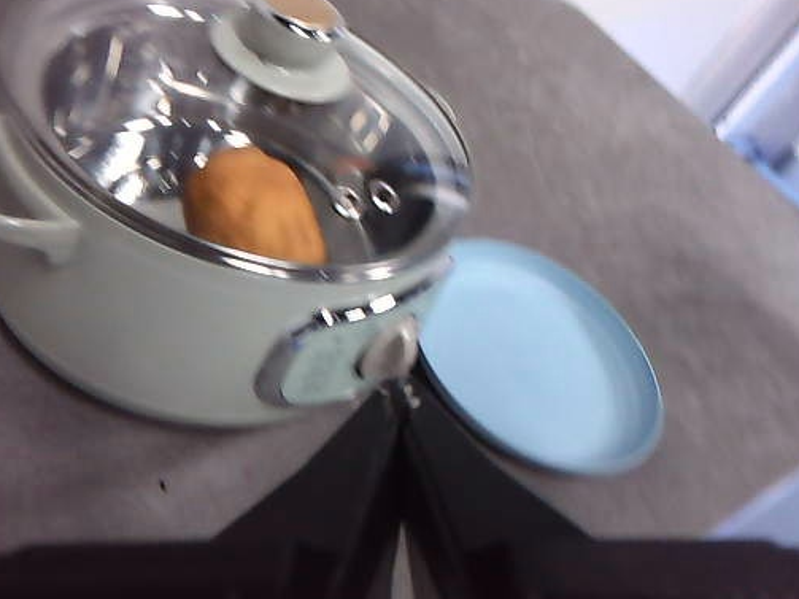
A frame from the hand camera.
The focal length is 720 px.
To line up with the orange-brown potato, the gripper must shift left.
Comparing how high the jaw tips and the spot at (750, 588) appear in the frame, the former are higher.
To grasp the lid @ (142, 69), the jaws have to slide left.
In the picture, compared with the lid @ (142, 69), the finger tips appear lower.
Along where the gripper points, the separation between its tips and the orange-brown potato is 23 cm.
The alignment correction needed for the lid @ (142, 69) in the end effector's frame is 15 cm to the left and 3 cm up.
